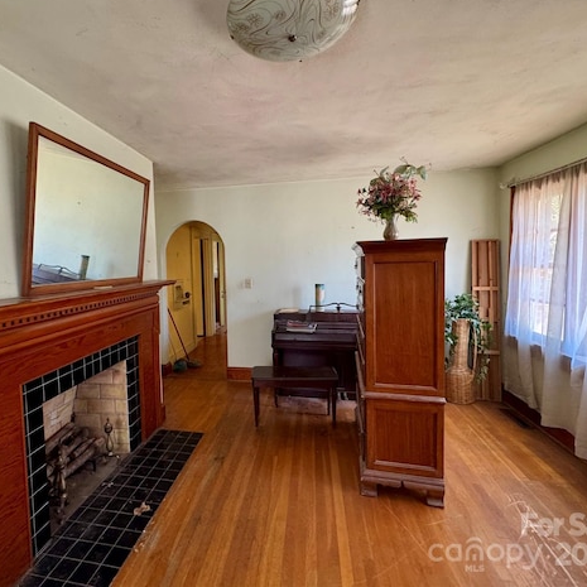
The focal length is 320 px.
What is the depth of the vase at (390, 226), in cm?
203.1
